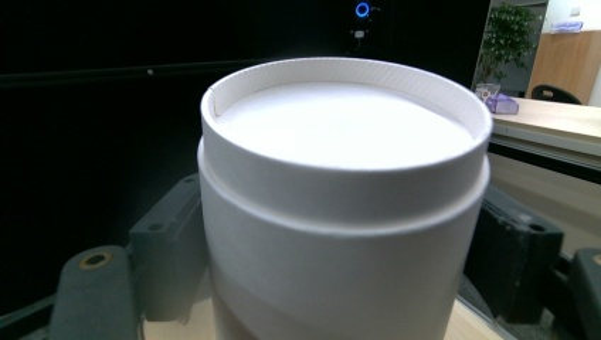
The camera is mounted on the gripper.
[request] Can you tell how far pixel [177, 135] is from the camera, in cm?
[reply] Around 116.4 cm
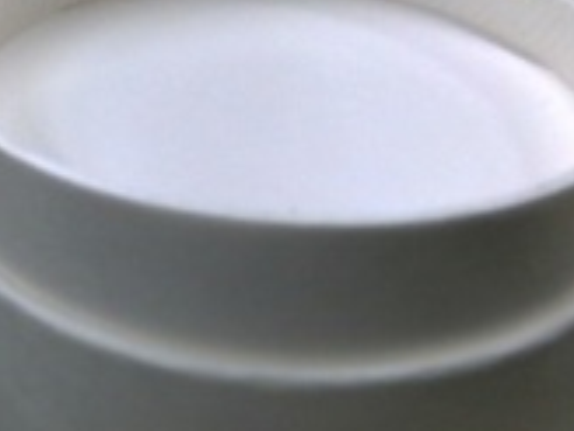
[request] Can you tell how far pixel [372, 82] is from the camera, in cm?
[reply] Around 8.1 cm
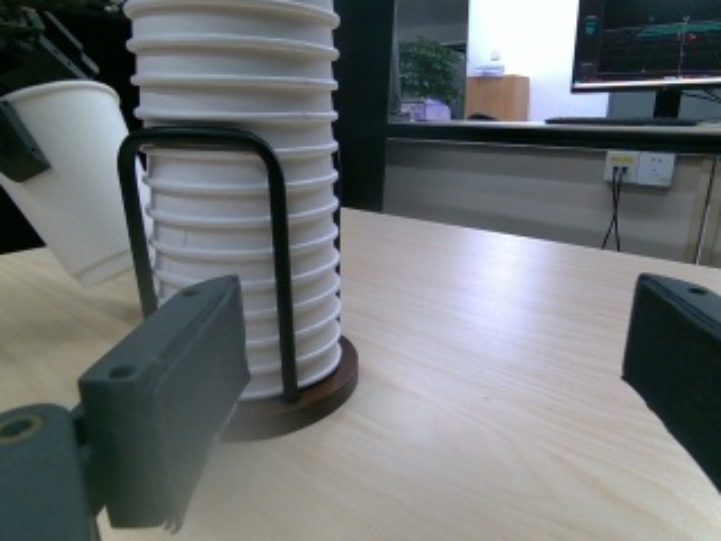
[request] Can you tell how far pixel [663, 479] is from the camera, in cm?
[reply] Around 18.1 cm
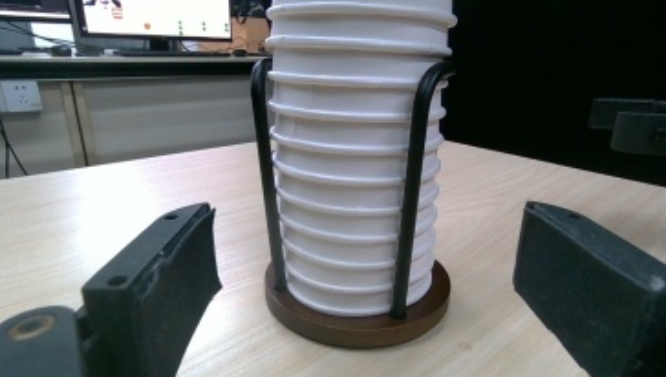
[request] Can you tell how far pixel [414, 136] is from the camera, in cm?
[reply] Around 16.3 cm
